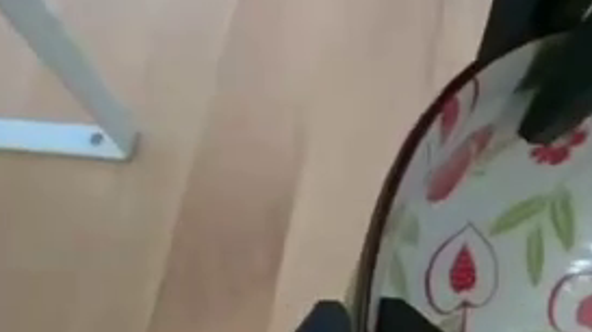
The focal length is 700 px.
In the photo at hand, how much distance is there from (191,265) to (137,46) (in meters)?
0.11

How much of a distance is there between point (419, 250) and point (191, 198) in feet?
0.57

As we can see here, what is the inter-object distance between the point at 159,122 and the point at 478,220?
200 millimetres

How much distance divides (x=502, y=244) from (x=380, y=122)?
0.503ft

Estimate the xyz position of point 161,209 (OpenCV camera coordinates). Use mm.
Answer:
(-56, 18, 290)

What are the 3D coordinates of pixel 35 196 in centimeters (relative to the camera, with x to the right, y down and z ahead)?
(-11.4, 1.4, 30.6)

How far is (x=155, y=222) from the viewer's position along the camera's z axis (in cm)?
28.8

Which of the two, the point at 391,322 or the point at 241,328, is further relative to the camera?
the point at 241,328

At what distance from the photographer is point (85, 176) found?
30.5 cm

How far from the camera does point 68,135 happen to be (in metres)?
0.32

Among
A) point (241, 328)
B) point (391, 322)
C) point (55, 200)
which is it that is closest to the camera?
point (391, 322)

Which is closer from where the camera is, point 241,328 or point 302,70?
point 241,328

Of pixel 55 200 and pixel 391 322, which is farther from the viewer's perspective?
pixel 55 200

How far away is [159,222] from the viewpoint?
0.29 metres

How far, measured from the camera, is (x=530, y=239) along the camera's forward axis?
5.56 inches

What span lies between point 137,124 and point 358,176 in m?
0.10

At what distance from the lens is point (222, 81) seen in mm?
313

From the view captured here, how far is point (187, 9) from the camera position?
0.34 metres

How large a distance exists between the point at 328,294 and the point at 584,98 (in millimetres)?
156

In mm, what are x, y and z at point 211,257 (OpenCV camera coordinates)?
(-34, 36, 276)

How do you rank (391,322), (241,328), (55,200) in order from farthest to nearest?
(55,200)
(241,328)
(391,322)

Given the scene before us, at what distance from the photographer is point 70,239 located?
0.29 metres

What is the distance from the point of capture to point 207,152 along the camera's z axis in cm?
29.8
